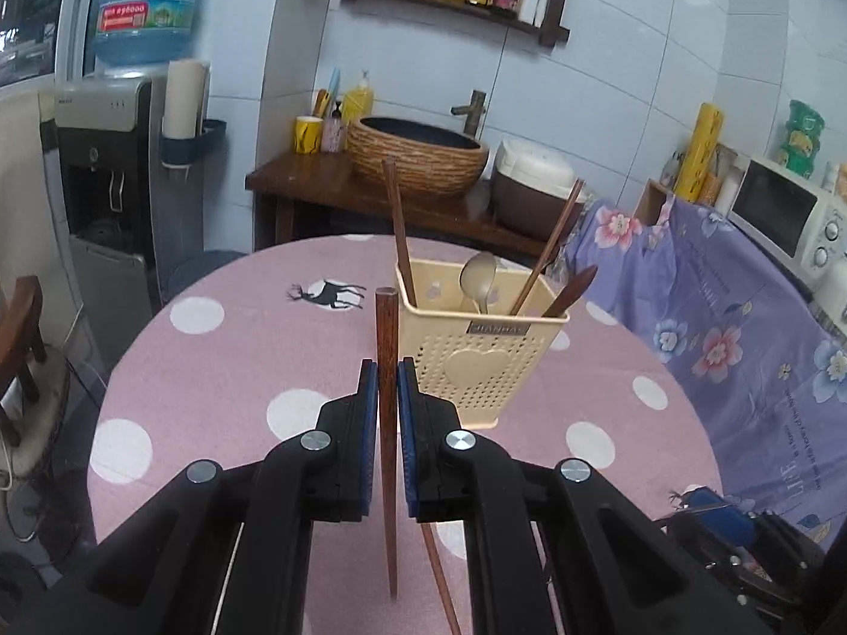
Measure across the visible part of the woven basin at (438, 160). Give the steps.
Real size: about 34.9 cm
Edges: (347, 144), (482, 172)
Apparent size = sqrt((482 - 347)^2 + (172 - 144)^2) = 138 px
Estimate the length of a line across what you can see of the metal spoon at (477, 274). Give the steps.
Real size: about 4.0 cm
Edges: (472, 300), (482, 252)
Apparent size = sqrt((482 - 472)^2 + (300 - 252)^2) = 49 px
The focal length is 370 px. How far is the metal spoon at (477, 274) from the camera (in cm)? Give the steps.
Depth = focal length * real size / apparent size = 370 * 4.0 / 49 = 30.2 cm
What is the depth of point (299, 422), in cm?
32.7
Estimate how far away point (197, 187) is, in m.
0.91
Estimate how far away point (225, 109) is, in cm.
82.3
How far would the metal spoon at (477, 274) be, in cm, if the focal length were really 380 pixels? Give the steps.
Depth = focal length * real size / apparent size = 380 * 4.0 / 49 = 31.0 cm
